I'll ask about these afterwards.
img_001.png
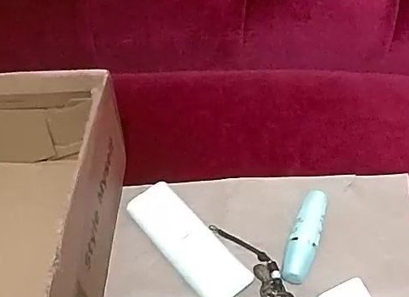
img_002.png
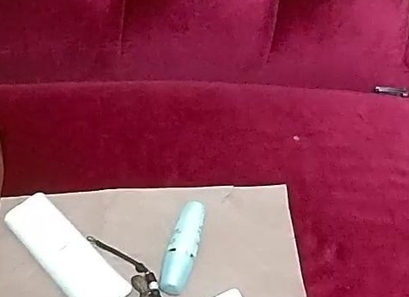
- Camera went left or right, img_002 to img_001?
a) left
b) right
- a
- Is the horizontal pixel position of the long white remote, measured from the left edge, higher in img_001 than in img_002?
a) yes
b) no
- a
